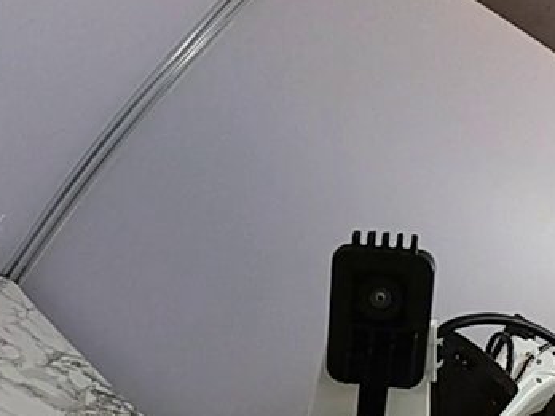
<question>Does the camera see point (80, 388) from a shorter distance than point (99, 142)? Reply YES or NO.</question>
<answer>YES</answer>
<question>Give me the range from the camera to point (263, 163). Measure in mm. Roughly is fine.</question>
<answer>About 909 mm.</answer>
<question>hey which is further back, point (145, 109) or point (484, 381)</question>
<answer>Point (145, 109), I'd say.</answer>
<question>Tell me the distance from the viewpoint to point (316, 251). Measure in mm. Roughly is fine.</question>
<answer>Close to 853 mm.</answer>
